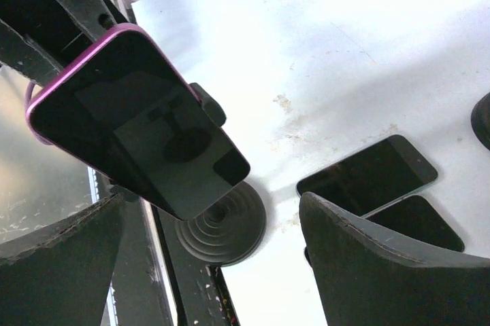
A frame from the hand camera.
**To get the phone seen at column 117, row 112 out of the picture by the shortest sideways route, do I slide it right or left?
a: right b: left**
b

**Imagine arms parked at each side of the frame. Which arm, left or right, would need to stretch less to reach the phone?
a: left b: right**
a

